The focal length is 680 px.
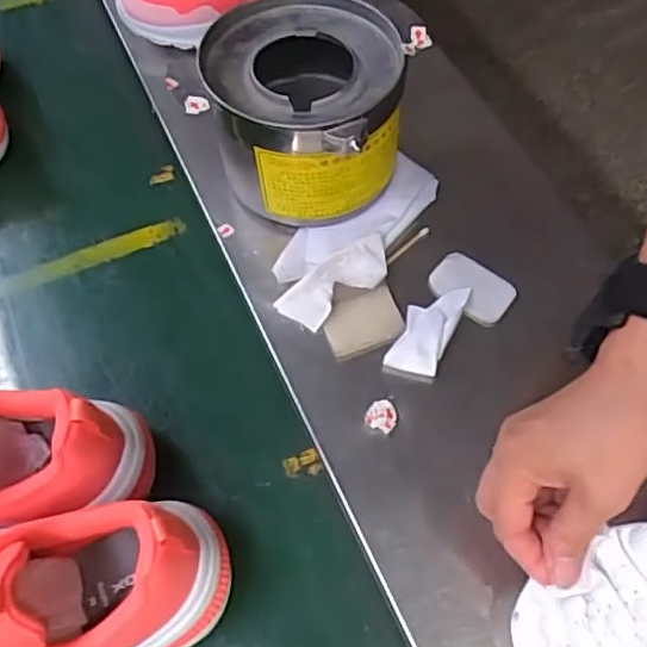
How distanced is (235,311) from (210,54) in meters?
0.188

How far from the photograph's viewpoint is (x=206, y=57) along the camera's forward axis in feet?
1.539

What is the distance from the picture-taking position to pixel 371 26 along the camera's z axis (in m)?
0.485

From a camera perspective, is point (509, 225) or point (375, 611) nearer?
point (375, 611)

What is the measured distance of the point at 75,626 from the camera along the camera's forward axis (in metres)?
0.388

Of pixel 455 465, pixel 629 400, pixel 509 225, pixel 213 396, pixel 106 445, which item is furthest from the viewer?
pixel 509 225

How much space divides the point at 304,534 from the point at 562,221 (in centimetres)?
32.7

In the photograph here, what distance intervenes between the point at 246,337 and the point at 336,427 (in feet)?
0.350

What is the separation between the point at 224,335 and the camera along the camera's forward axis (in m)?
0.512

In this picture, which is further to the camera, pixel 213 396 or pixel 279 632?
pixel 213 396

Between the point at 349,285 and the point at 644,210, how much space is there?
3.674ft

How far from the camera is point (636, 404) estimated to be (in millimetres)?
300

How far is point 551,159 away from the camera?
1445 millimetres

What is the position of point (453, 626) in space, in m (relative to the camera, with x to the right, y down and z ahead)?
(0.074, 0.170, 0.390)

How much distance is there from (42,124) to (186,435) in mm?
333

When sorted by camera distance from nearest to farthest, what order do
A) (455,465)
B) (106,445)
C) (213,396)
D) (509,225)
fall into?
(106,445) → (455,465) → (213,396) → (509,225)

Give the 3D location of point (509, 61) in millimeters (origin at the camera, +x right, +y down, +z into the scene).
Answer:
(439, -620, 1530)

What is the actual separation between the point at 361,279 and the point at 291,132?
0.397 feet

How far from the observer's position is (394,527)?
0.419 metres

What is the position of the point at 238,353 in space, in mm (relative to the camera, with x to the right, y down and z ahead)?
(-61, 21, 504)

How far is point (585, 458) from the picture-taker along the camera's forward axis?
307mm

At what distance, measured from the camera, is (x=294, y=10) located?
0.495m

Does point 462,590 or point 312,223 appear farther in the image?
point 312,223
